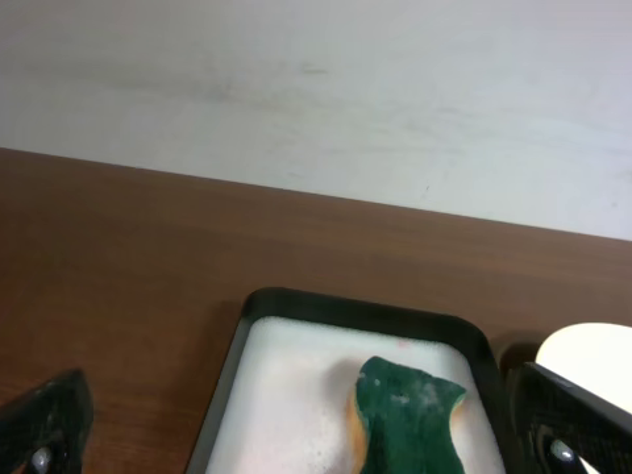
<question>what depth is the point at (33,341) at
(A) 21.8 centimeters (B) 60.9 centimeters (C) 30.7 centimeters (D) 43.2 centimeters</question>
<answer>C</answer>
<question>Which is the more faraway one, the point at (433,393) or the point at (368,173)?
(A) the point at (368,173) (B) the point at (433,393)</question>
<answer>A</answer>
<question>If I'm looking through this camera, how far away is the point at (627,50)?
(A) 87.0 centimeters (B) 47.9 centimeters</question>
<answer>B</answer>
